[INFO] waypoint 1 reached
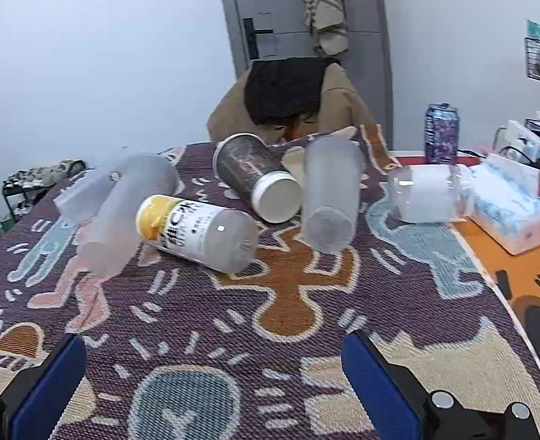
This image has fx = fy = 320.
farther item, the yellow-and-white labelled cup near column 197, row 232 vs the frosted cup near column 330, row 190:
The frosted cup.
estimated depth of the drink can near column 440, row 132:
478 mm.
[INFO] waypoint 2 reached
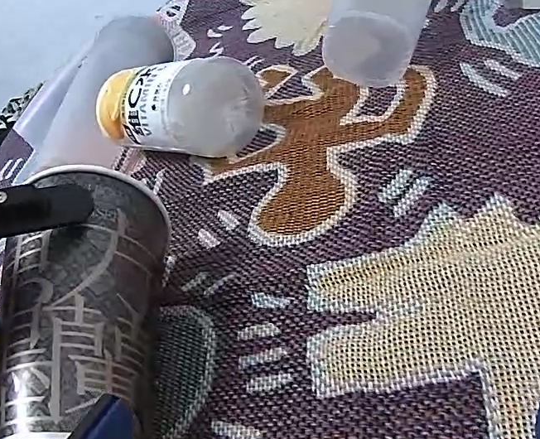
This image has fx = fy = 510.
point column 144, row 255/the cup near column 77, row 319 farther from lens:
Point column 144, row 255.
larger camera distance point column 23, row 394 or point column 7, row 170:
Point column 7, row 170.
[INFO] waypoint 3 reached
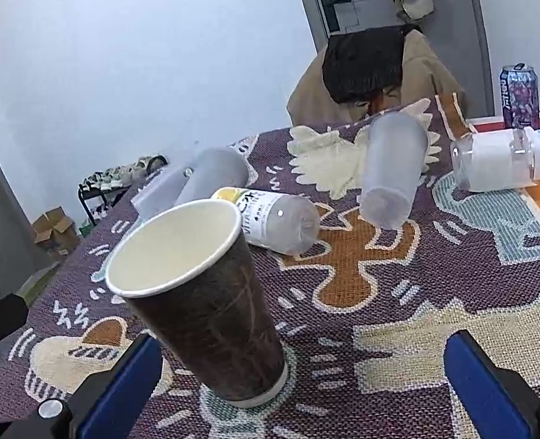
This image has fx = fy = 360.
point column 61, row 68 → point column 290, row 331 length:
2403 mm.
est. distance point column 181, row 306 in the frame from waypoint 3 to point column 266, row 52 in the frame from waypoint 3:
1795 mm.
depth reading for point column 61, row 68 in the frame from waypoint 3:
1909 mm.
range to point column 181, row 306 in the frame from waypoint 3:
172 mm.
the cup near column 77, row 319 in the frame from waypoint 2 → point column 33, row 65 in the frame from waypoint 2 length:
2249 mm.
